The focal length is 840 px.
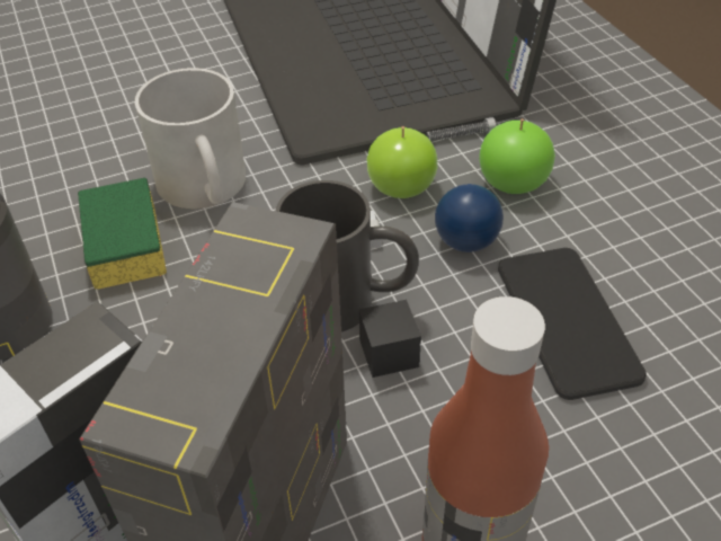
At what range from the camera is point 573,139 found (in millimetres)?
821

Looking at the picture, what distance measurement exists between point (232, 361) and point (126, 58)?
2.161 feet

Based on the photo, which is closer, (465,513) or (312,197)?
(465,513)

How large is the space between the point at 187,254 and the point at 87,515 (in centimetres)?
30.0

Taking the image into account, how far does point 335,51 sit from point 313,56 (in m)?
0.025

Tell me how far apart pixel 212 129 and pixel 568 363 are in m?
0.346

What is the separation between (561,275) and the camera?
26.98 inches

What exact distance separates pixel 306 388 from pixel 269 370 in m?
0.073

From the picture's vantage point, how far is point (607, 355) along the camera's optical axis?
628mm

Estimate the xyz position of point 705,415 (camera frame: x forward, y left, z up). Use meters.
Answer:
(0.601, -0.244, -0.102)

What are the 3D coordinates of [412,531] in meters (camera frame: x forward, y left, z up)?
(0.543, -0.034, -0.168)

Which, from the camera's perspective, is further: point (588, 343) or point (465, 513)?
point (588, 343)

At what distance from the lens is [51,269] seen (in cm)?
71.1

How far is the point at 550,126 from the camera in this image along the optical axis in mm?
835

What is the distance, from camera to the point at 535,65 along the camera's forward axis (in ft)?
2.642

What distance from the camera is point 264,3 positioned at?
0.990 m

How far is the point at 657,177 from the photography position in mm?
779

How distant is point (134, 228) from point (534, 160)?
343 millimetres

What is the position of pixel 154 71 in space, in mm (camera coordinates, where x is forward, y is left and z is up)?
(918, 225, 217)

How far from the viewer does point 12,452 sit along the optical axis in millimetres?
392
